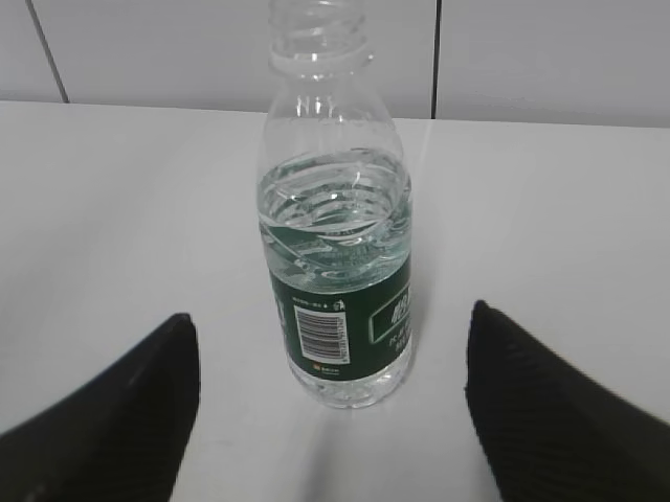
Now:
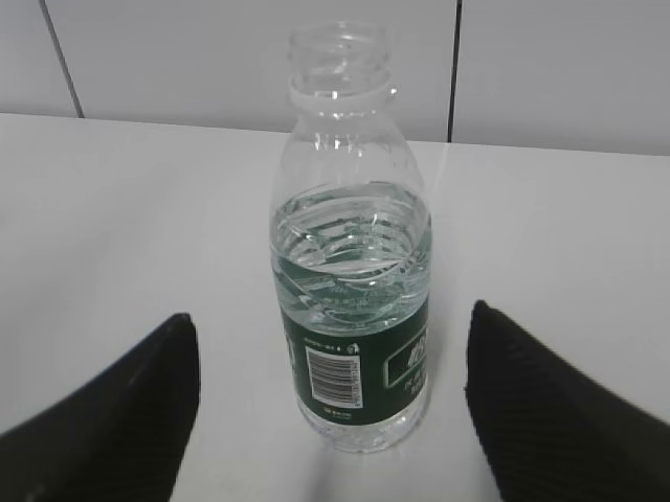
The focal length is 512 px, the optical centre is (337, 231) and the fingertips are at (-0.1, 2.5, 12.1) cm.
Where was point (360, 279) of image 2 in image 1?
[343, 237]
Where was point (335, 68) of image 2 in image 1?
[314, 30]
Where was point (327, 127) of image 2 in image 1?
[307, 89]
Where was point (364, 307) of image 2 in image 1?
[348, 266]
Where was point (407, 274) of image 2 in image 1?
[388, 235]
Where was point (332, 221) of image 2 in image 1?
[317, 186]
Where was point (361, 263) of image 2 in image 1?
[345, 225]
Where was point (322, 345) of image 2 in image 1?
[310, 303]
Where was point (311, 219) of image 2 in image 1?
[297, 184]
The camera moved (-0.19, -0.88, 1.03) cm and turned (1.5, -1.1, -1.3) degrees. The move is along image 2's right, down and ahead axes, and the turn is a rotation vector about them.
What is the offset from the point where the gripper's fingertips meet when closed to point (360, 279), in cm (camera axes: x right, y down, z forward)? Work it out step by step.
Match in image 1: (343, 237)
Lens distortion: small
Corrected for the turn = (343, 237) rotated by (-1.5, 1.1, 1.3) degrees = (353, 251)
Parallax in y = 251 - 279 = -28 px
Pixels from centre = 251 - 231 = 20 px
Depth = (focal length * move down - pixels from centre * move ahead) / parallax = (512 * (-0.88) - 20 * 1.03) / (-28) = (-450.56 - 20.6) / (-28) = -471.16 / (-28) = 16.8 cm
Right of the camera = (x - centre x) * depth / focal length = (360 - 337) * 16.8 / 512 = 0.8 cm
Down from the camera = (y - centre y) * depth / focal length = (279 - 231) * 16.8 / 512 = 1.6 cm
From the fingertips = (right, down, depth) - fingertips = (0.8, 1.6, 16.8) - (-0.1, 2.5, 12.1) = (0.9, -0.9, 4.7) cm
Between the fingers? no
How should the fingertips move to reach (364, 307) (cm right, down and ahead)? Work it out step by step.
Match in image 1: (348, 266)
Lens distortion: small
Corrected for the turn = (348, 266) rotated by (-1.5, 1.1, 1.3) degrees = (357, 280)
Parallax in y = 280 - 307 = -27 px
Pixels from centre = 280 - 231 = 49 px
Depth = (focal length * move down - pixels from centre * move ahead) / parallax = (512 * (-0.88) - 49 * 1.03) / (-27) = (-450.56 - 50.47) / (-27) = -501.03 / (-27) = 18.6 cm
Right of the camera = (x - centre x) * depth / focal length = (364 - 337) * 18.6 / 512 = 1.0 cm
Down from the camera = (y - centre y) * depth / focal length = (307 - 231) * 18.6 / 512 = 2.8 cm
From the fingertips = (right, down, depth) - fingertips = (1.0, 2.8, 18.6) - (-0.1, 2.5, 12.1) = (1.1, 0.3, 6.5) cm
Between the fingers? no
